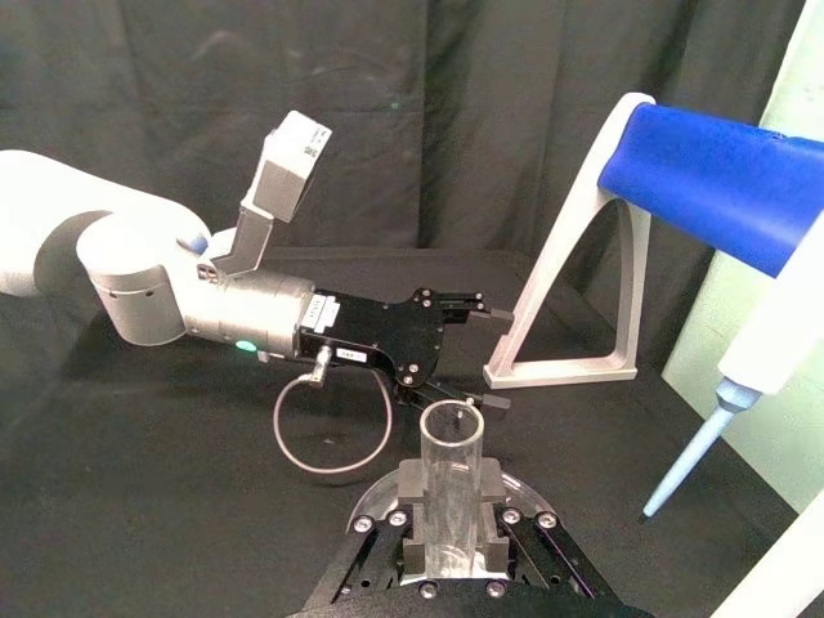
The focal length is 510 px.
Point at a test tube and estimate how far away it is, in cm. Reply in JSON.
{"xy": [451, 421], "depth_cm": 13.9}
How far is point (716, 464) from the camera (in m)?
0.44
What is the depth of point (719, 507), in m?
0.40
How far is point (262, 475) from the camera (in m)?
0.38
